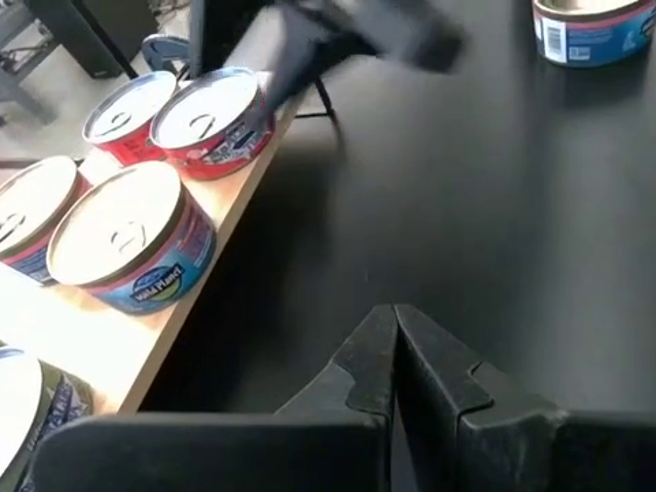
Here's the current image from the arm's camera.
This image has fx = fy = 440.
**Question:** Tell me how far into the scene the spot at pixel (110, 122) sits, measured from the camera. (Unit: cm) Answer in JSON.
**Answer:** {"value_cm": 36.9}

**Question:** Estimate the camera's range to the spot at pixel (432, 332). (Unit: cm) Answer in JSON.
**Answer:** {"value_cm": 8.6}

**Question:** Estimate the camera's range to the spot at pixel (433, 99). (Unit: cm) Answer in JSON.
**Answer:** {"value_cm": 35.6}

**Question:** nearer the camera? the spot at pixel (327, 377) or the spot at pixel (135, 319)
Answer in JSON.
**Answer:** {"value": "spot at pixel (327, 377)"}

